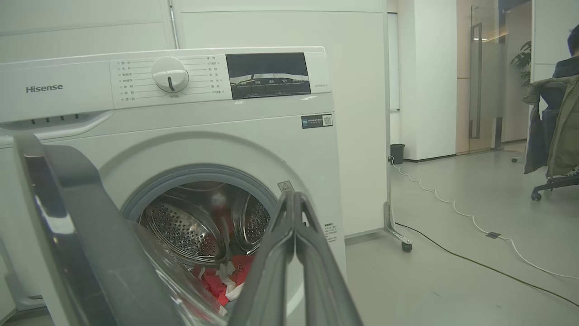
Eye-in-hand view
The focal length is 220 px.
### Camera-to-point (288, 85) range?
0.40 m

### Can you tell how far point (503, 14) is from the camera?
2.63 m

### How far is point (145, 10) from where the picture was taken?
0.73 m

### Tell me the distance from the camera to point (65, 64).
0.31 m

### Distance from point (288, 85) to point (511, 48)?
4.02 m

